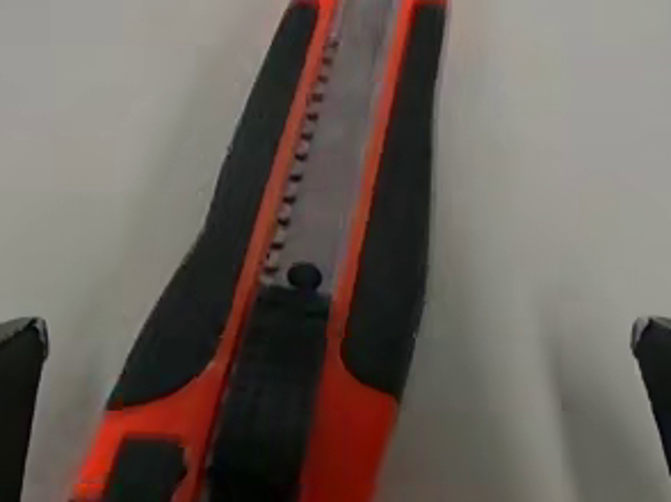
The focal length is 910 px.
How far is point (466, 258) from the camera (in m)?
0.14
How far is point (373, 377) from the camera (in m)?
0.12
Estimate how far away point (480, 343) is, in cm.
12.9
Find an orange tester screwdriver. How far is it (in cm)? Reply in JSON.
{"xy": [227, 482], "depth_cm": 11.0}
